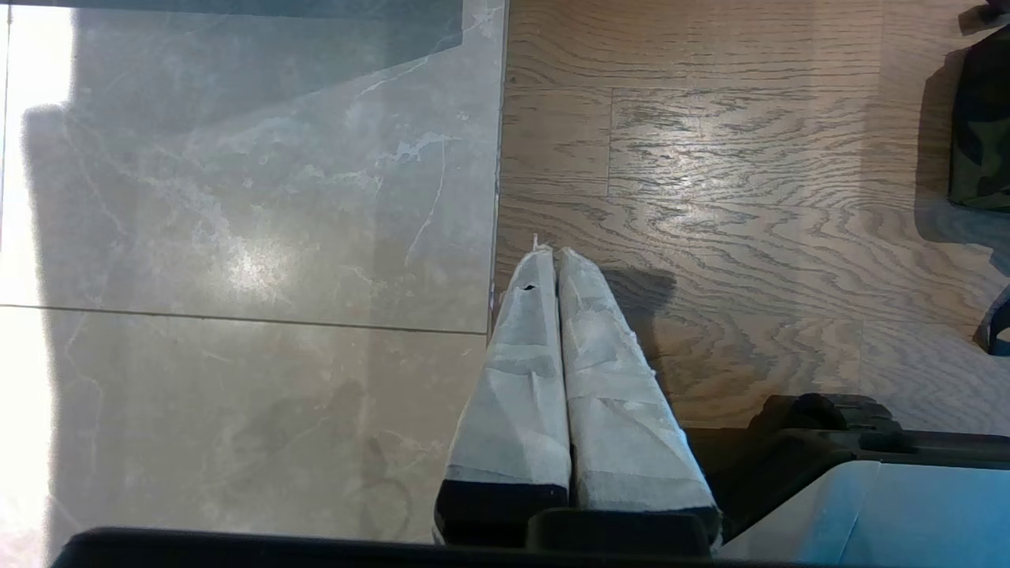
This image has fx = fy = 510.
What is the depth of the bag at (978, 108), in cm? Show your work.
Real size ≈ 19.1 cm
Opposite edges: (978, 42), (978, 208)
Apparent size = 208 − 42 = 166 px
Distance = focal length × real size ÷ apparent size = 510 × 19.1 ÷ 166 = 58.7 cm
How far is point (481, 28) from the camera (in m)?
0.60
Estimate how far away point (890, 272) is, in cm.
59.2
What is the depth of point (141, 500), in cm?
62.6
